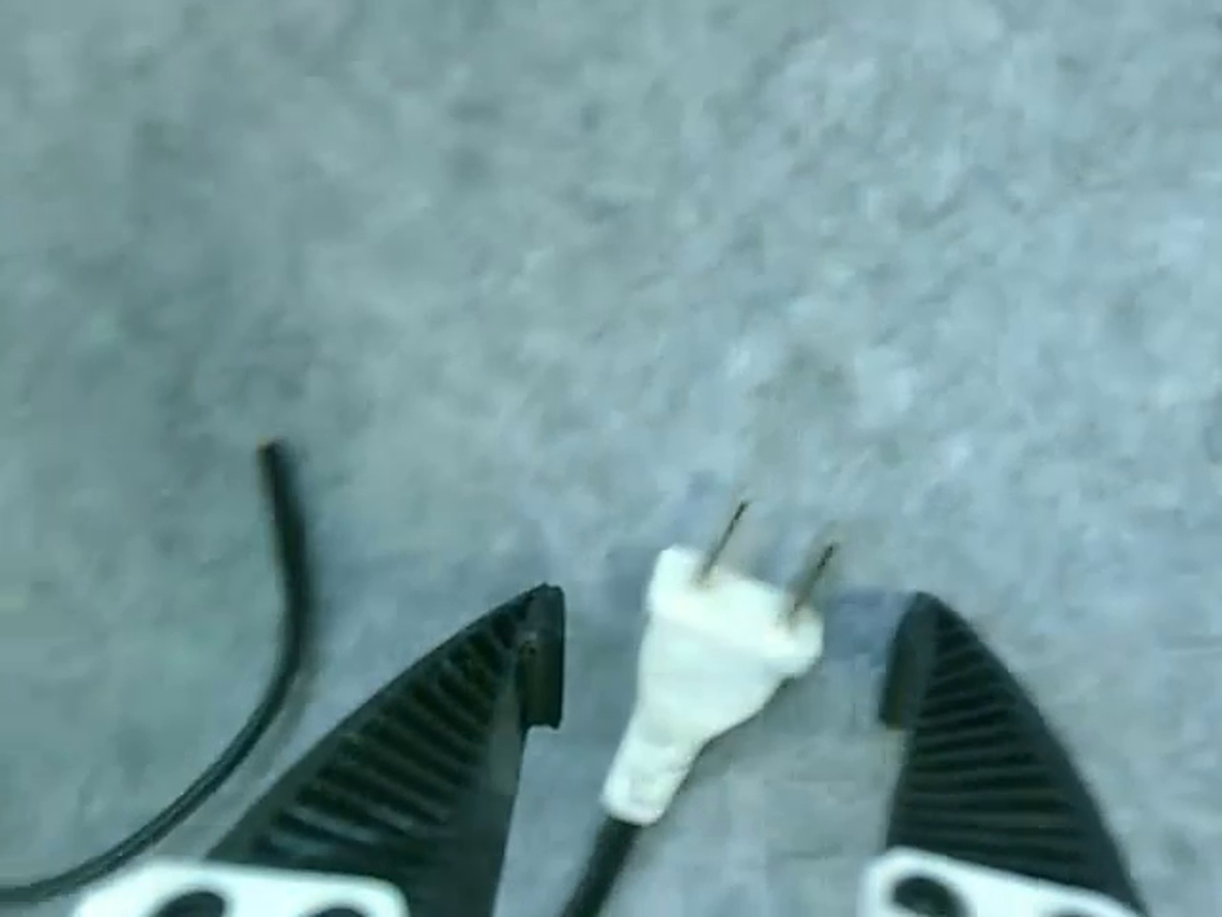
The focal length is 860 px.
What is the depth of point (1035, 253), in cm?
10.7
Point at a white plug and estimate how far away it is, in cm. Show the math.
Location: (711, 665)
Edges: (638, 651), (781, 683)
Size in the image = sqrt((781 - 638)**2 + (683 - 651)**2) = 147 px
Real size ~ 2.0 cm
Distance = focal length * real size / size in the image = 860 * 2.0 / 147 = 11.7 cm
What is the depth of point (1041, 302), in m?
0.108
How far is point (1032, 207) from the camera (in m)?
0.106
